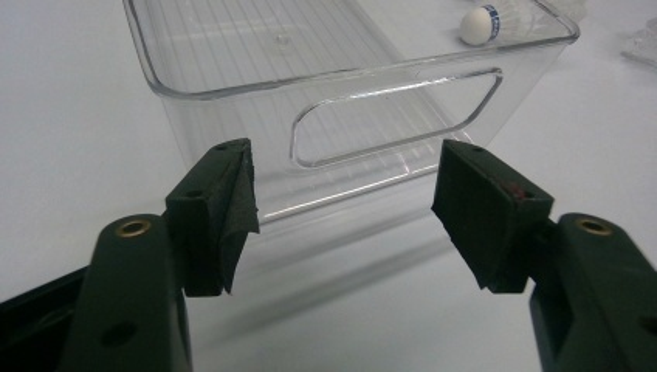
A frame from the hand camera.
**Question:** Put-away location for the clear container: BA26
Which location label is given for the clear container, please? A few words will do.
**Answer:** Location BA26

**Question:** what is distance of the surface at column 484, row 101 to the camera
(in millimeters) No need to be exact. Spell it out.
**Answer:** One hundred forty-three millimetres.

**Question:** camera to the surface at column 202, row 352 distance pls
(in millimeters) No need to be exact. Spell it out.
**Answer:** One hundred seventeen millimetres.

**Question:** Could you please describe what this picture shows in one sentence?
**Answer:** A clear plastic bin with a shuttlecock by its far edge sits on a white surface, seen between the two dark jaws of a gripper.

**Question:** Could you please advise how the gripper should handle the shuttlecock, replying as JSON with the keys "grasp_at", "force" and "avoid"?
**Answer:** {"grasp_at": "the firm rounded base", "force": "gentle", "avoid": "crushing or bending the skirt"}

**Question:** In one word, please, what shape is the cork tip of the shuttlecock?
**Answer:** Rounded

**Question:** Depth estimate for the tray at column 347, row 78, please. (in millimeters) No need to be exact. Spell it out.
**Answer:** Ninety-three millimetres.

